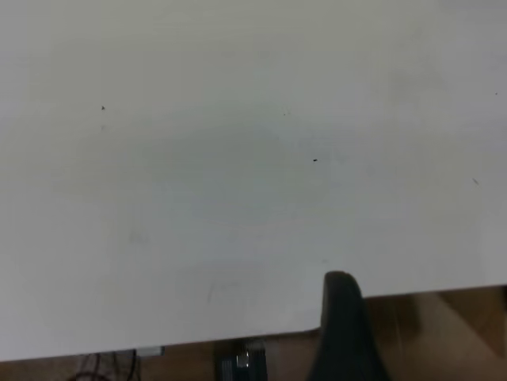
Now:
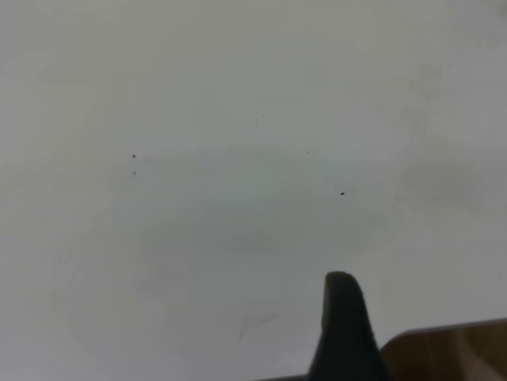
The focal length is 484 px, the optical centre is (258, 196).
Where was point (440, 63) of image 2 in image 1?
[436, 25]
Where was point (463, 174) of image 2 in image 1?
[446, 148]
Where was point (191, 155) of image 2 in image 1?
[170, 114]
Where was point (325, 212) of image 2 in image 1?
[306, 181]
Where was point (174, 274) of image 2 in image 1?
[151, 238]
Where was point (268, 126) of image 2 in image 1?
[252, 86]
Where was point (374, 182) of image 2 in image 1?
[356, 153]
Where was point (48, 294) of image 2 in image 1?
[23, 253]
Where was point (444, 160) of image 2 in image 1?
[428, 133]
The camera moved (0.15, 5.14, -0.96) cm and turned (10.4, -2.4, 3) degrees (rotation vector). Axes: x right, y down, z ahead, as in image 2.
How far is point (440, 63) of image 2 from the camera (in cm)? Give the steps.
Same point in image 1: (436, 25)
Lens distortion: small
With the camera's turn undone = (436, 25) rotated by (-10.4, 2.4, -3) degrees = (444, 108)
Parallax in y = 108 − 63 = 45 px
Pixels from centre = 108 − 196 = -88 px
Depth = (focal length × move down − pixels from centre × move ahead) / parallax = (484 × 5.14 − (-88) × (-0.96)) / 45 = (2487.76 − 84.48) / 45 = 2403.28 / 45 = 53.4 cm
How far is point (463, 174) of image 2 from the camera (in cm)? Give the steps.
Same point in image 1: (446, 148)
Lens distortion: small
With the camera's turn undone = (446, 148) rotated by (-10.4, 2.4, -3) degrees = (469, 226)
Parallax in y = 226 − 174 = 52 px
Pixels from centre = 226 − 196 = 30 px
Depth = (focal length × move down − pixels from centre × move ahead) / parallax = (484 × 5.14 − 30 × (-0.96)) / 52 = (2487.76 − (-28.8)) / 52 = 2516.56 / 52 = 48.4 cm
